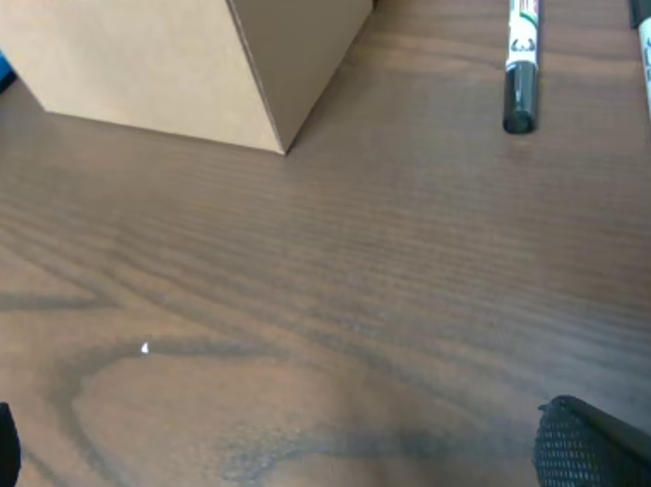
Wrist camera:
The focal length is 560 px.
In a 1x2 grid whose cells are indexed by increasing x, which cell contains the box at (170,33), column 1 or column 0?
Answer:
column 0
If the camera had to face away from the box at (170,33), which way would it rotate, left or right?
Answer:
right
